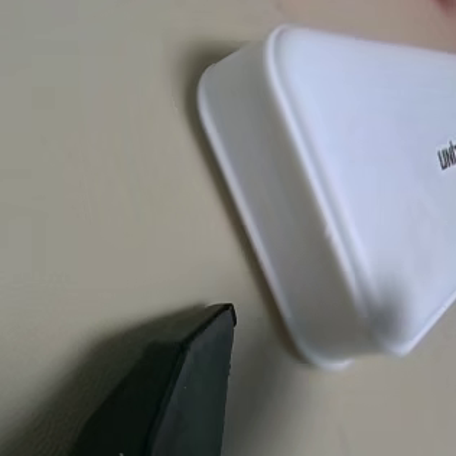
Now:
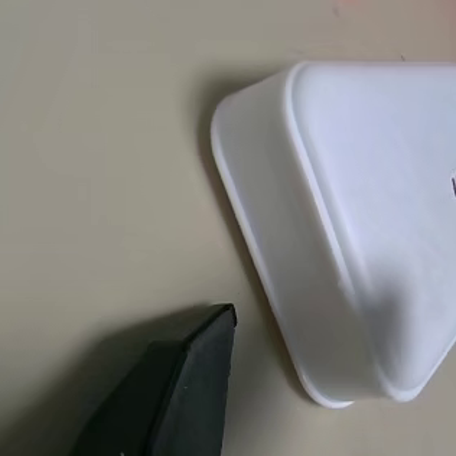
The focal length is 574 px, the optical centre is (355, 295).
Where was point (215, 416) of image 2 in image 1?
on the gripper
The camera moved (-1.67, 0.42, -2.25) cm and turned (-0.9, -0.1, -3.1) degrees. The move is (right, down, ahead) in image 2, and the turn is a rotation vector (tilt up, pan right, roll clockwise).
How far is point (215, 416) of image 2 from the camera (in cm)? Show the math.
Same point in image 1: it moves with the camera, so can't triangulate
Depth by eye ≈ 11.0 cm
